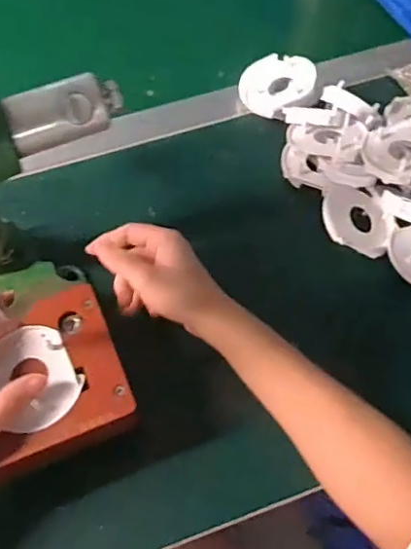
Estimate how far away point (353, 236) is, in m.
0.469
